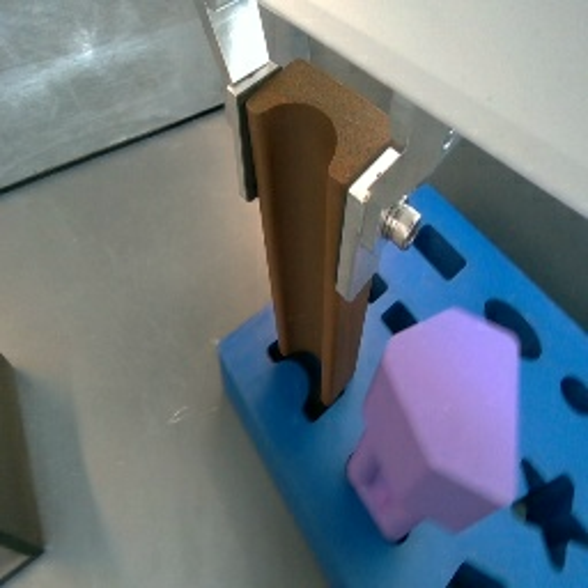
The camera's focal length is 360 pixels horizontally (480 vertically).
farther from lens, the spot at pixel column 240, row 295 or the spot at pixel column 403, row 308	The spot at pixel column 240, row 295.
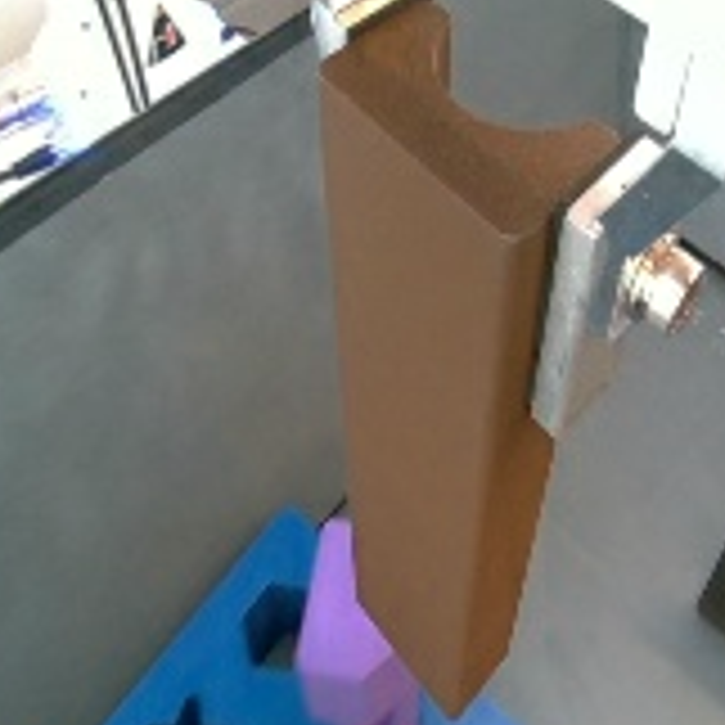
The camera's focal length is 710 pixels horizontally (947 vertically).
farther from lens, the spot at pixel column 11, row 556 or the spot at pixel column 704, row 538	The spot at pixel column 704, row 538.
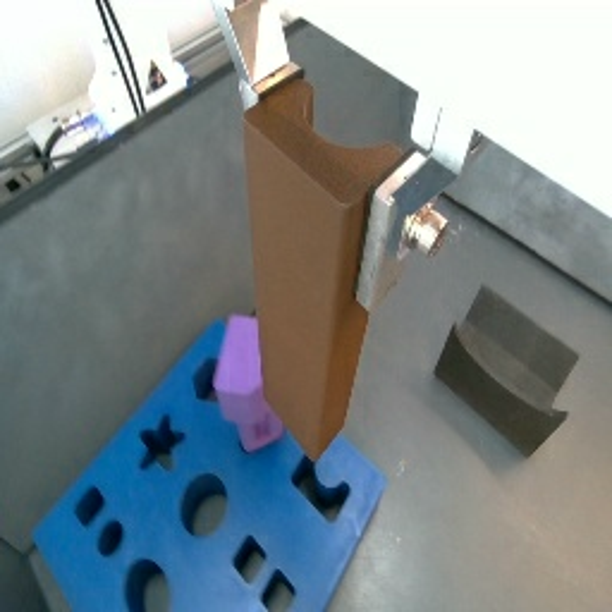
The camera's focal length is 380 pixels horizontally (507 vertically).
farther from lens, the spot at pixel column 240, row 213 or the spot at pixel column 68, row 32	The spot at pixel column 68, row 32.
